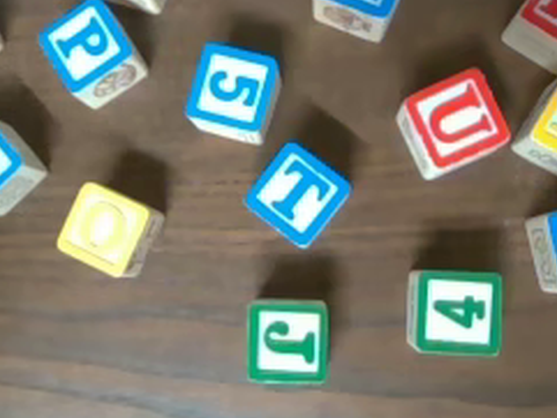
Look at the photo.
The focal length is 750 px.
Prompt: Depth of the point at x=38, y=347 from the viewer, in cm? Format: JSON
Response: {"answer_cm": 31.9}

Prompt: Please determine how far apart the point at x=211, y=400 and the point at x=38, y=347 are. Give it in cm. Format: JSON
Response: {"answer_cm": 8.0}

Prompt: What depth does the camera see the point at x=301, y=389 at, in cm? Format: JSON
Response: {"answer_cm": 31.3}

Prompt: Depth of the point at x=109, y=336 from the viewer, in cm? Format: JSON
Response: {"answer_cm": 31.8}

